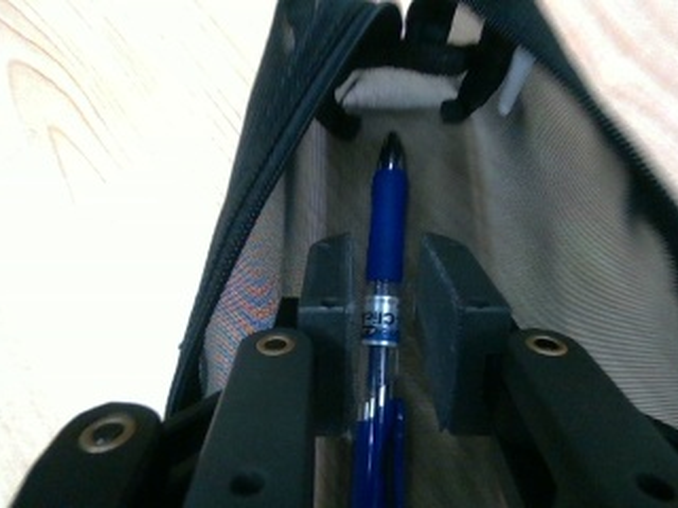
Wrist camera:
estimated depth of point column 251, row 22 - 19 cm
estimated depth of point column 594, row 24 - 18 cm
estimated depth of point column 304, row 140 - 17 cm
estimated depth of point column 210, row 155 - 17 cm
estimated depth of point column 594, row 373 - 6 cm
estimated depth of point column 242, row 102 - 18 cm
